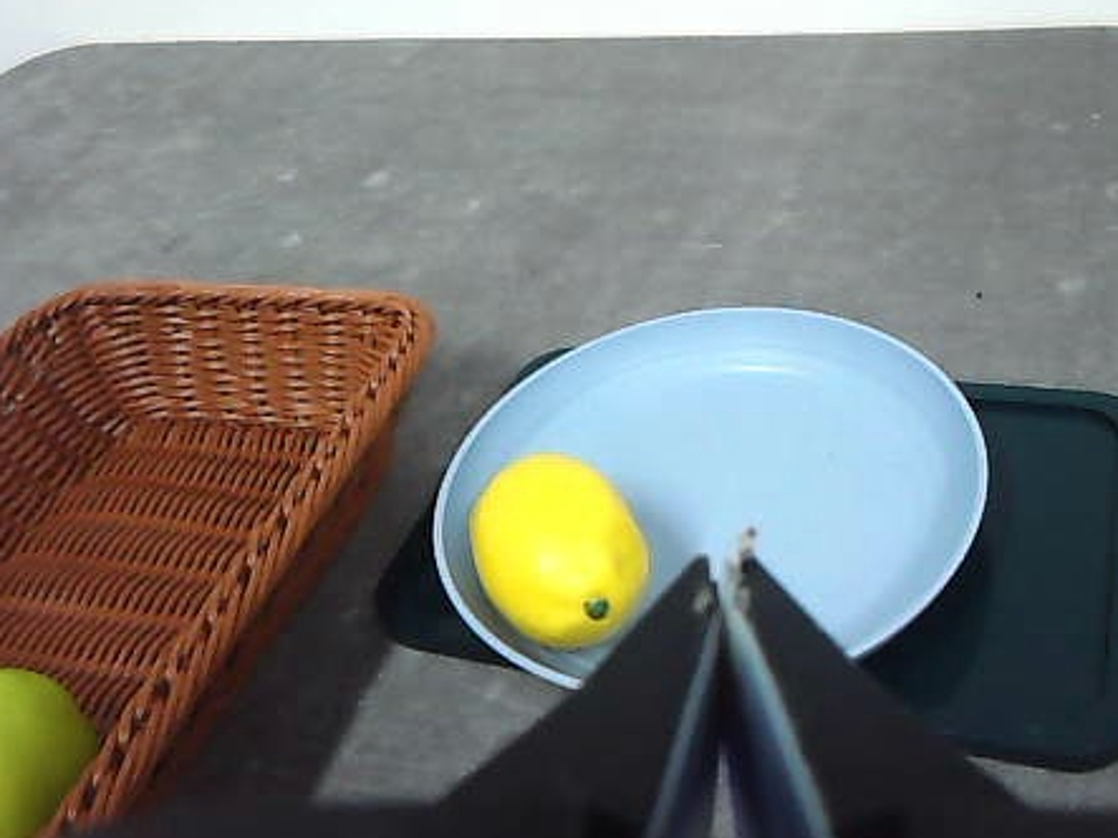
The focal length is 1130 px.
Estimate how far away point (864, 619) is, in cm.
36.6
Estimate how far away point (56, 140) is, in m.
0.786
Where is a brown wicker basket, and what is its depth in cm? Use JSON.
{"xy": [124, 450], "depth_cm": 49.2}
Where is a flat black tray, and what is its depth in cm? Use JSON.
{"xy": [1056, 574], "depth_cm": 38.4}
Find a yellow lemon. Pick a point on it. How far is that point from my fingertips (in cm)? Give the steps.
Where the fingertips would meet: pixel (720, 587), depth ≈ 13.4 cm
Yellow lemon: pixel (556, 546), depth ≈ 35.2 cm
Forward = object depth - fingertip depth = 35.2 - 13.4 = 21.8 cm
Right of the fingertips ≈ -5.1 cm
Down from the fingertips ≈ 3.0 cm
Total distance = √(forward² + right² + down²) = √(21.8² + (-5.1)² + 3.0²) = 22.6 cm
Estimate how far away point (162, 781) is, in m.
0.343
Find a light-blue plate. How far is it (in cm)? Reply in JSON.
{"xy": [829, 422], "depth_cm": 44.3}
